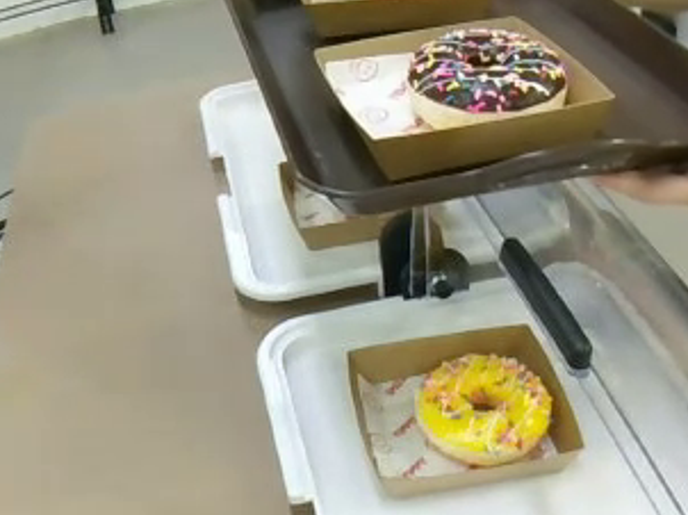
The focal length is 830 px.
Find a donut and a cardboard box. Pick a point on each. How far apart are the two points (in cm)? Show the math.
Donut: at (481, 406), depth: about 56.7 cm
Cardboard box: at (402, 361), depth: about 62.2 cm
Difference in the image plane: about 5.9 cm
Depth difference = 62.2 - 56.7 = 5.5 cm
Straight-line distance = sqrt(difference in the image plane^2 + depth difference^2) = sqrt(5.9^2 + 5.5^2) = 8.1 cm
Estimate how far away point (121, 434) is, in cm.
63.7
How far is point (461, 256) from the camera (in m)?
0.66
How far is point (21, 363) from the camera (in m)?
0.72
